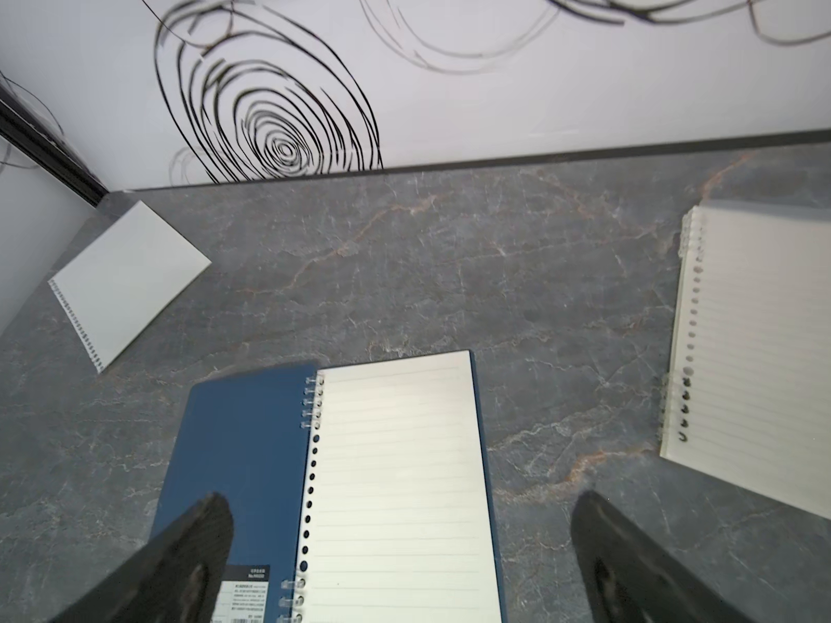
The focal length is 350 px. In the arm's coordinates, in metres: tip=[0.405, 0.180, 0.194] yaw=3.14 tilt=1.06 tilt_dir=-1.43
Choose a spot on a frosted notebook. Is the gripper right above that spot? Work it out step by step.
Frosted notebook: pixel (798, 346)
Where the gripper would land: (467, 537)
Error right in the picture ~ 0.237 m
Error up in the picture ~ 0.103 m
Picture right, in the arm's axes = (cos(yaw), sin(yaw)) = (cos(3.14), sin(3.14)) = (-1.000, 0.002)
Picture up, in the arm's axes = (-sin(yaw), cos(yaw)) = (-0.002, -1.000)
Move = error right * picture right + error up * picture up = 0.237 * (-1.000, 0.002) + 0.103 * (-0.002, -1.000) = (-0.237, -0.103) m
New position = tip + move = (0.405, 0.180) + (-0.237, -0.103) = (0.168, 0.077) m
Distance to move = sqrt((-0.237)**2 + (-0.103)**2) = 0.258 m
Lined up (within 0.02 m)? 0.258 >= 0.02, so no
